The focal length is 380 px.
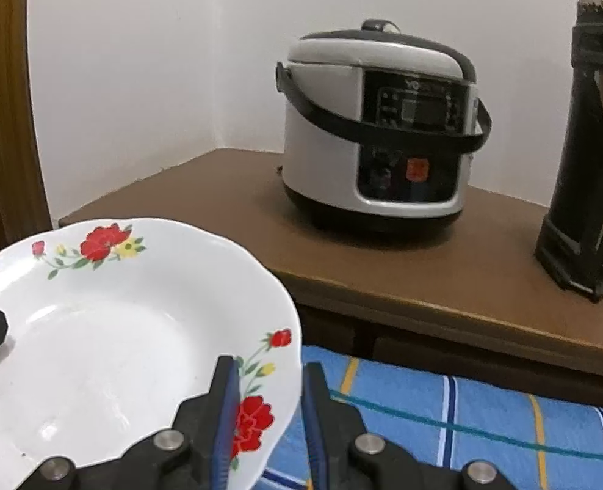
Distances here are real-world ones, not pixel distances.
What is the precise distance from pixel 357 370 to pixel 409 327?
0.057m

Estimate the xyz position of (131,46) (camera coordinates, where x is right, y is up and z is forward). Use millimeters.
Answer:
(-228, 284, 431)

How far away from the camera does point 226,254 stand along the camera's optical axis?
0.169 meters

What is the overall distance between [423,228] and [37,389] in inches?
13.31

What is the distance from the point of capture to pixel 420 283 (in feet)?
1.019

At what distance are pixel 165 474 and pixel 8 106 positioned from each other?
395mm

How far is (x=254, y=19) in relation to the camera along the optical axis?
0.595m

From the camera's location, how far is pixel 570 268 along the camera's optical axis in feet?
1.024

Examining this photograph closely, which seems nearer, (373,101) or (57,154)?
(373,101)

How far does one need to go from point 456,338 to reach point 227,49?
0.627 meters

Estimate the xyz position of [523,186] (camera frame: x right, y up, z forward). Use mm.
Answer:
(396, 110, 573)

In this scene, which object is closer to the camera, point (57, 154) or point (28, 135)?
point (28, 135)

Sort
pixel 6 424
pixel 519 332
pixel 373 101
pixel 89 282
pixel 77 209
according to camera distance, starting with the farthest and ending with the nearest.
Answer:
pixel 77 209 > pixel 373 101 > pixel 519 332 > pixel 89 282 > pixel 6 424

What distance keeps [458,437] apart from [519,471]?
0.178 ft

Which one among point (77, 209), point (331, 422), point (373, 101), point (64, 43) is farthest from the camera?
point (77, 209)

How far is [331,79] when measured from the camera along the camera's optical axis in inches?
11.95

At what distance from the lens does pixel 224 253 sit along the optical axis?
0.557 ft

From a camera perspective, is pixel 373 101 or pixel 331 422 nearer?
pixel 331 422

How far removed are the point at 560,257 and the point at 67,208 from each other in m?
0.572

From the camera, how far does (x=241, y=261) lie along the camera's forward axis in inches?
6.49

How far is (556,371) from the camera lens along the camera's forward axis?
0.263m

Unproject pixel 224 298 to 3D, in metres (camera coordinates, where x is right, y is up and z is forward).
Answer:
(-0.033, -0.023, 0.157)

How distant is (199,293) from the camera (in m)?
0.163
